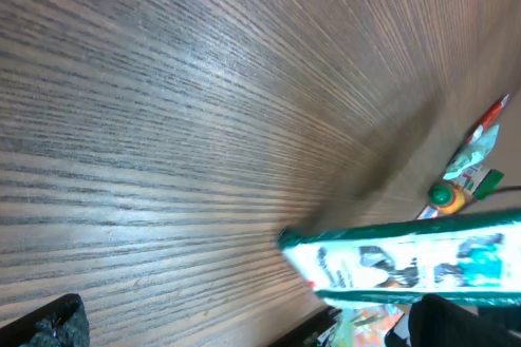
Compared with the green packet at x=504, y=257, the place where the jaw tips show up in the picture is lower.
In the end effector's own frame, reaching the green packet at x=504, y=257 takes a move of 15 cm to the right, 6 cm down and 10 cm forward.
